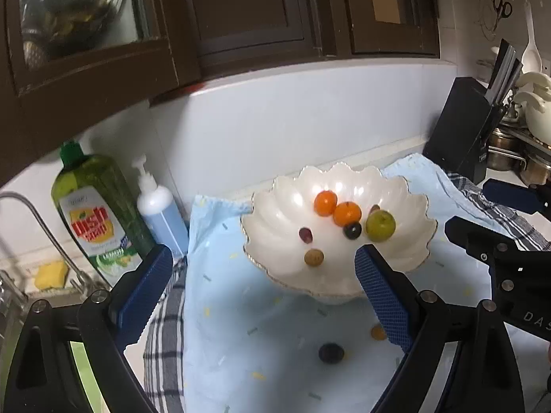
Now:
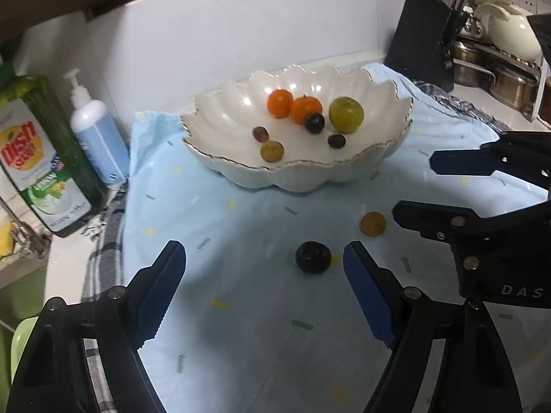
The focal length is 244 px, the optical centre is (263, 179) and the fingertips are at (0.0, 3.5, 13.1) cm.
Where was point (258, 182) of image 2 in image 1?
[298, 285]
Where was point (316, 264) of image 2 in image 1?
[333, 358]
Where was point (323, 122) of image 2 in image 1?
[361, 230]
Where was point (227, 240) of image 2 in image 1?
[270, 330]
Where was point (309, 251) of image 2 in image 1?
[328, 352]
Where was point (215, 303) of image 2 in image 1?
[256, 376]
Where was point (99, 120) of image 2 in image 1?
[164, 209]
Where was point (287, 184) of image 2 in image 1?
[322, 295]
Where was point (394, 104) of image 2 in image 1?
[422, 222]
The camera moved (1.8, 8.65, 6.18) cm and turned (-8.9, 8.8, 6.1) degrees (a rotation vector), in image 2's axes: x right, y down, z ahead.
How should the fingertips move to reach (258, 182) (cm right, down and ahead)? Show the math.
In image 1: (298, 285)
Lens distortion: too large to triangulate
Depth by eye: about 22.2 cm
Right of the camera = (x - centre x) * depth / focal length = (258 - 263) * 22.2 / 244 = -0.5 cm
Down from the camera = (y - centre y) * depth / focal length = (182 - 179) * 22.2 / 244 = 0.3 cm
Offset = (right, down, depth) - fingertips = (-0.5, 0.3, 22.2) - (0.0, 3.5, 13.1) = (-0.5, -3.2, 9.1) cm
Is that point where the fingertips would close? no
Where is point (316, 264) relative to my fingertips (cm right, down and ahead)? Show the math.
In image 1: (333, 358)
Lens distortion: too large to triangulate
Depth by eye: about 17.3 cm
Right of the camera: about 4.0 cm
Down from the camera: about 6.5 cm
Offset = (right, down, depth) - fingertips = (4.0, 6.5, 17.3) - (0.0, 3.5, 13.1) = (4.0, 3.0, 4.2) cm
Is that point where the fingertips would close? no
